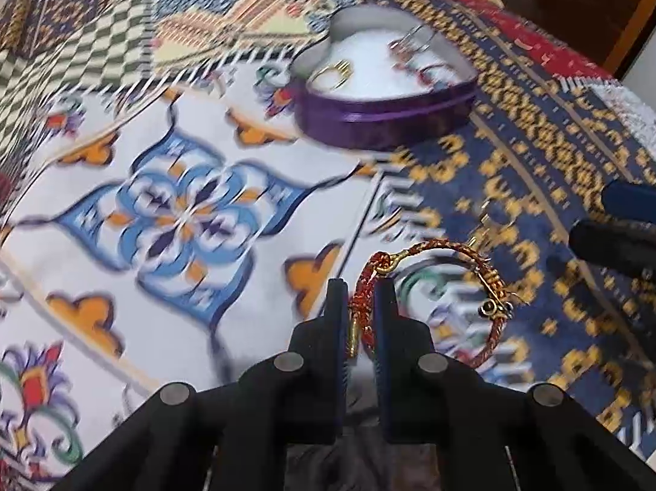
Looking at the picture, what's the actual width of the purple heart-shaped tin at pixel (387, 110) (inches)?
Something like 3.8 inches.

